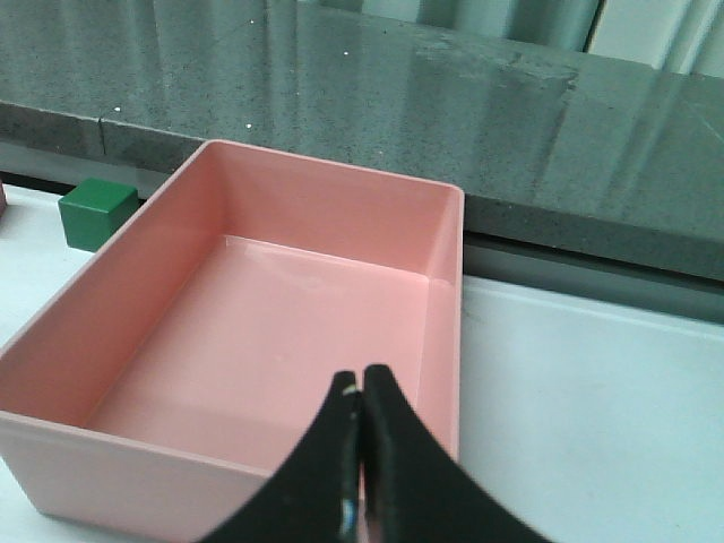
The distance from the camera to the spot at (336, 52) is eighty-two centimetres.
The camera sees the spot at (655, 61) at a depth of one hundred two centimetres.
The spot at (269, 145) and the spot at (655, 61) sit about eighty-two centimetres from each other.
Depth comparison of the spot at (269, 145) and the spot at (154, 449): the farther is the spot at (269, 145).
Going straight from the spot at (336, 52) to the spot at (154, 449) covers sixty-nine centimetres.
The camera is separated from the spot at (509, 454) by forty centimetres.
